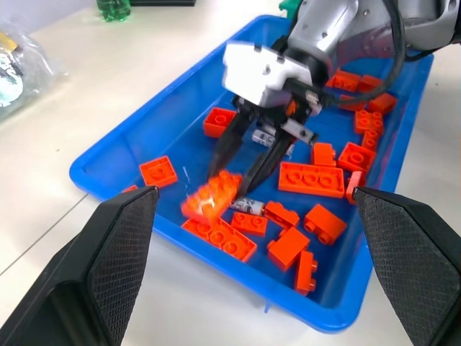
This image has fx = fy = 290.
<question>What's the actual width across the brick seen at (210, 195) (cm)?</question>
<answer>Around 2.9 cm across.</answer>
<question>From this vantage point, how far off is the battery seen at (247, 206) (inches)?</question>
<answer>About 9.8 in from the camera.</answer>
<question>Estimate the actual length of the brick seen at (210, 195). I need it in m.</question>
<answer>I'd say 0.054 m.</answer>
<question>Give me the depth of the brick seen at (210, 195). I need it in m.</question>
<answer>Around 0.237 m.</answer>
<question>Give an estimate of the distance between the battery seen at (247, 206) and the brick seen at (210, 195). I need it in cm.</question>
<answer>Around 3.5 cm.</answer>
